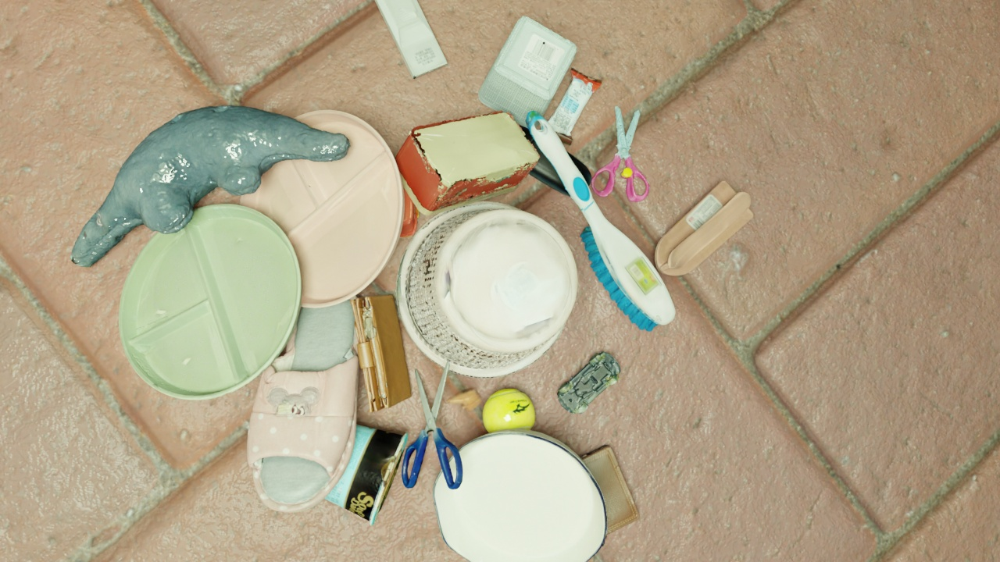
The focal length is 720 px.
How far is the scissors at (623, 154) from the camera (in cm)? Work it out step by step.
Edges: (618, 107), (603, 197)
Real span parallel to the image plane ≈ 12.1 cm
Apparent span = √((618 - 603)² + (197 - 107)²) = 91 px
Distance from the camera = focal length × real span / apparent span = 720 × 12.1 / 91 = 95.7 cm
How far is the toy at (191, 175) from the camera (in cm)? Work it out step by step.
Edges: (71, 259), (347, 138)
Real span parallel to the image plane ≈ 34.7 cm
Apparent span = √((347 - 71)² + (259 - 138)²) = 301 px
Distance from the camera = focal length × real span / apparent span = 720 × 34.7 / 301 = 83.0 cm
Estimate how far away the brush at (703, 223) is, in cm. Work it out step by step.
Edges: (658, 269), (745, 192)
Real span parallel to the image plane ≈ 15.1 cm
Apparent span = √((745 - 658)² + (269 - 192)²) = 116 px
Distance from the camera = focal length × real span / apparent span = 720 × 15.1 / 116 = 93.7 cm
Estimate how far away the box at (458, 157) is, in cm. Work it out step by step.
Edges: (403, 182), (532, 144)
Real span parallel to the image plane ≈ 15.8 cm
Apparent span = √((532 - 403)² + (182 - 144)²) = 134 px
Distance from the camera = focal length × real span / apparent span = 720 × 15.8 / 134 = 84.9 cm
